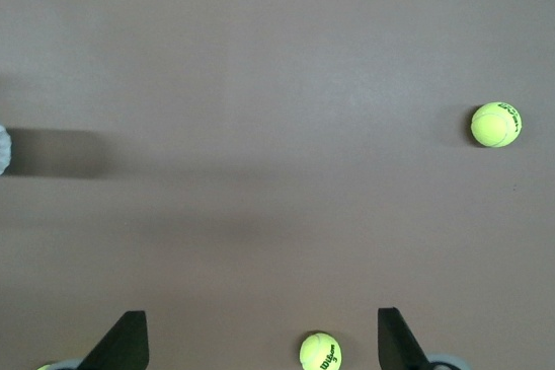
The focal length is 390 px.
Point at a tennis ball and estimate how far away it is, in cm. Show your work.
Position in the image: (496, 125)
Edges: (496, 102), (496, 147)
Size in pixels = 147 - 102 = 45 px
True size ≈ 6.4 cm
Distance from the camera = focal length × true size / size in pixels = 390 × 6.4 / 45 = 55.5 cm
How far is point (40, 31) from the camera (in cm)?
60.5
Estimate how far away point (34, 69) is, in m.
0.613
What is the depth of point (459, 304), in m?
0.646
